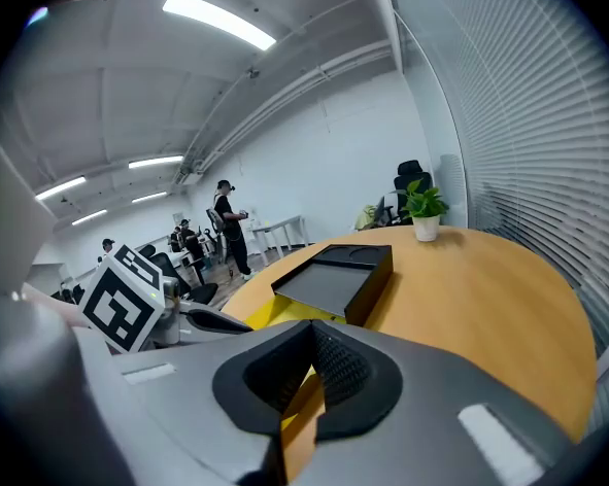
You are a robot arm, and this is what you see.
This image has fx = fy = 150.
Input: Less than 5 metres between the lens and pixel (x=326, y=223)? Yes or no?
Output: yes
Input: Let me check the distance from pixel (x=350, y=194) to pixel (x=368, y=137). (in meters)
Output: 0.95 metres
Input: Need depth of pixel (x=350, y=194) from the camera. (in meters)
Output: 2.47 metres
